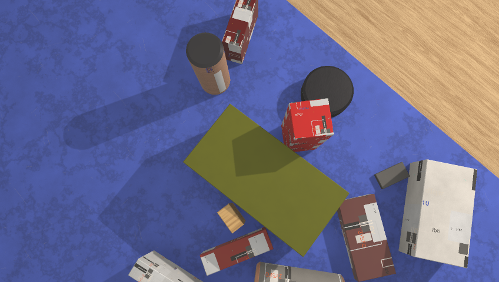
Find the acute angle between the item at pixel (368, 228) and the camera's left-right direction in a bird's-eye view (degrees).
78

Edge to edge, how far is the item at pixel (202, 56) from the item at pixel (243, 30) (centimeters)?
1.7

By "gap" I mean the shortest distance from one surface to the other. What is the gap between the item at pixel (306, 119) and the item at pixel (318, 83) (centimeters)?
1.2

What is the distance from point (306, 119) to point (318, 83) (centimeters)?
14.4

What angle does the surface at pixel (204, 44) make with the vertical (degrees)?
90

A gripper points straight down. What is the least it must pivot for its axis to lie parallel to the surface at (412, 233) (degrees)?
0

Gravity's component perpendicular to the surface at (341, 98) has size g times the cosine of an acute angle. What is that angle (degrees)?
0

